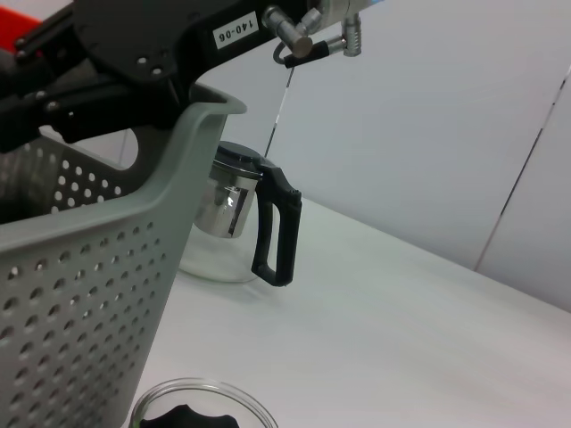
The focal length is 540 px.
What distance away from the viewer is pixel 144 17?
24.7 cm

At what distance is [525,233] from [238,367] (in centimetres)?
58.9

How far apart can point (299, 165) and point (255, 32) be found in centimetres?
67.7

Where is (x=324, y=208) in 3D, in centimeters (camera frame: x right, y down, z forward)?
(7.4, -1.6, 89.3)

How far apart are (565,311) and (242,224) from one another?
52.5 cm

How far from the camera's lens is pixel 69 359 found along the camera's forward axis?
207mm

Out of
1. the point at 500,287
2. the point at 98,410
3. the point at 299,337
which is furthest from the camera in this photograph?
the point at 500,287

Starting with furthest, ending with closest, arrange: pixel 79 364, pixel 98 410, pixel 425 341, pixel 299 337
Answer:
pixel 425 341 > pixel 299 337 > pixel 98 410 > pixel 79 364

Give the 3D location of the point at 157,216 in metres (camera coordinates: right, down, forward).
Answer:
(-0.051, -0.001, 0.228)

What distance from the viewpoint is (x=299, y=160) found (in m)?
0.925

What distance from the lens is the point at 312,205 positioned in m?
0.889

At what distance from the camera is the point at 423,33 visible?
0.814m

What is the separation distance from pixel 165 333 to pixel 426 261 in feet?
1.589

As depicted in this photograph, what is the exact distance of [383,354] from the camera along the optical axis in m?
0.486

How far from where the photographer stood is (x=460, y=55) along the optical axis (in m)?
0.804

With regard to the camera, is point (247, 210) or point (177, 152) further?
point (247, 210)

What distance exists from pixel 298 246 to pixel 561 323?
14.35 inches

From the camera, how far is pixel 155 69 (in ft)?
0.765

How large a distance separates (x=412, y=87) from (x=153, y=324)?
0.670m

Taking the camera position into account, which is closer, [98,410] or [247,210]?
[98,410]

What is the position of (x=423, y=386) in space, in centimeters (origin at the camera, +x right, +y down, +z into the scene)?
(12.0, 14.1, 45.6)

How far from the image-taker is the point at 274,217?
52.6 centimetres

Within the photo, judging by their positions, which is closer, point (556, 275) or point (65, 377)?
point (65, 377)
